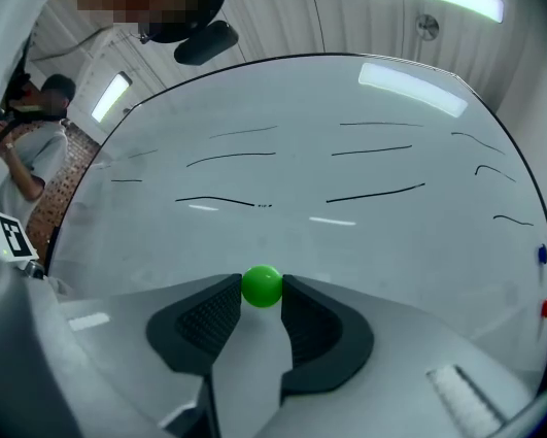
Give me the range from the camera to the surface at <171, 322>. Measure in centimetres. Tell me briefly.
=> Somewhere near 5 centimetres.
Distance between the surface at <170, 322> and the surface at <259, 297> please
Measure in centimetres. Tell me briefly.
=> Somewhere around 6 centimetres.
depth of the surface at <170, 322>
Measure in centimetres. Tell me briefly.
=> Roughly 5 centimetres from the viewpoint.
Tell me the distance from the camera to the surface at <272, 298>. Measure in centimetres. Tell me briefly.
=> Estimated at 11 centimetres.
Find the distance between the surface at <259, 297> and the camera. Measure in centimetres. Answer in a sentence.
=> The depth is 11 centimetres.
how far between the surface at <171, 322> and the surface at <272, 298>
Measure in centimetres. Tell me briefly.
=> 7 centimetres or so.
